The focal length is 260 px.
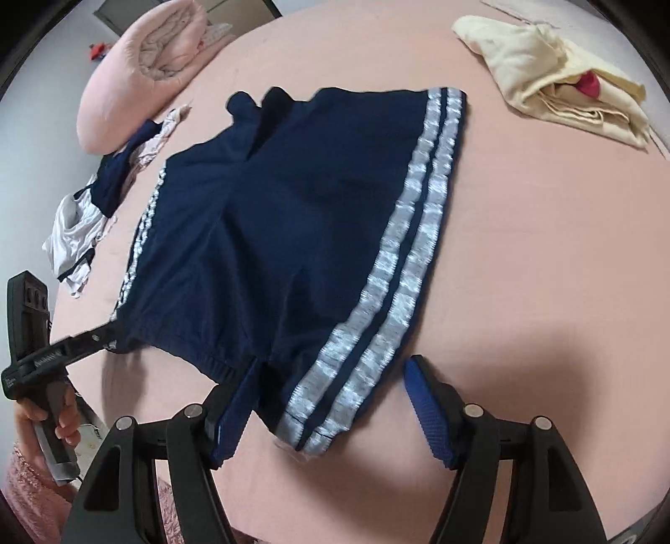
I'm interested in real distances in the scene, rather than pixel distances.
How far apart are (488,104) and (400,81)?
3.74 inches

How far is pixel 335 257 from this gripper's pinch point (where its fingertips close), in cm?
5.2

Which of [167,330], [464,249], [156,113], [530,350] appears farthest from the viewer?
[156,113]

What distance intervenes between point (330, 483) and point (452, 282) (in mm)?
132

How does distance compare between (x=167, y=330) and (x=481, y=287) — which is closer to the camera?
(x=481, y=287)

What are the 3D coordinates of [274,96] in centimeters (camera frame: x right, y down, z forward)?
(-5.9, -18.9, 20.1)

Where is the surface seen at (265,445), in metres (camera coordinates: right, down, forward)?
(-0.042, 0.099, 0.134)

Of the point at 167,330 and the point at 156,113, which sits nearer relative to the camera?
the point at 167,330

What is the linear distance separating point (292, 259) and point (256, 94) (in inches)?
12.82

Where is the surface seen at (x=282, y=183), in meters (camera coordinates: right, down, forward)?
(-0.036, -0.071, 0.166)

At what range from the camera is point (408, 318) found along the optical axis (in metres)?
0.12

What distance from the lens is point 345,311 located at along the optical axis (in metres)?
0.13

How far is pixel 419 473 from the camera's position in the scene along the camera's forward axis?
0.336ft

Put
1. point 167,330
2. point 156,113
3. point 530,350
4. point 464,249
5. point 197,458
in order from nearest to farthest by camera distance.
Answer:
point 197,458 < point 530,350 < point 464,249 < point 167,330 < point 156,113

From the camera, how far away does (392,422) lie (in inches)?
4.60

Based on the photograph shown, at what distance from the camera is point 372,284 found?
5.07 inches

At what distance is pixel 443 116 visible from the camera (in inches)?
5.93

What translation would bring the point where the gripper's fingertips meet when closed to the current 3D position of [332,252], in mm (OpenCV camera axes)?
(-2, -55, 7)

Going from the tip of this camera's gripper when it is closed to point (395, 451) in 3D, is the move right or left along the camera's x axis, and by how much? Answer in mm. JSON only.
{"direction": "right", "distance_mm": 30}

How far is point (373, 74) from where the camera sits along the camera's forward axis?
21.3 cm

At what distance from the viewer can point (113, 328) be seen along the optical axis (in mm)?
199

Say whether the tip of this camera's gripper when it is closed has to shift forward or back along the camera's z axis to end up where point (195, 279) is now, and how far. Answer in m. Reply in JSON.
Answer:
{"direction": "forward", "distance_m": 0.040}

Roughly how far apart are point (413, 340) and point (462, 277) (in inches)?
1.66

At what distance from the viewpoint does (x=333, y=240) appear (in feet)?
0.46

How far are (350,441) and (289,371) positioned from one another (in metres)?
0.05

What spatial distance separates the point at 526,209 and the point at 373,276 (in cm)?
10.5

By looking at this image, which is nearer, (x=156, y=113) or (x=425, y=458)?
(x=425, y=458)
